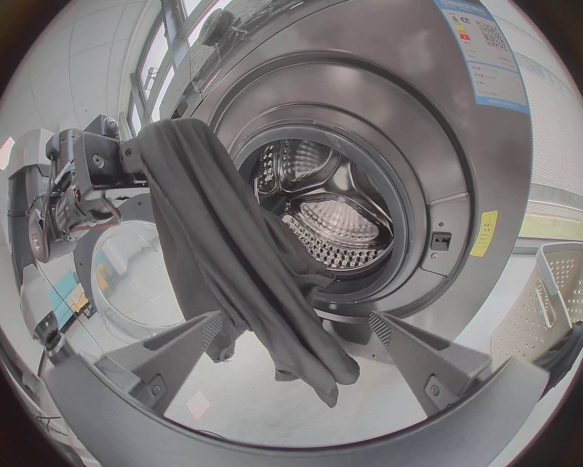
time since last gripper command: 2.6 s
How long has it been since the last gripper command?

It has been 2.6 s since the last gripper command.

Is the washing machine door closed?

No, the washing machine door is open.

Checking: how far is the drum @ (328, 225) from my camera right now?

562 mm.

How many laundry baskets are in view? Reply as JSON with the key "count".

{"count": 1}

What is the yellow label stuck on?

The yellow label is stuck on the front of the washing machine.

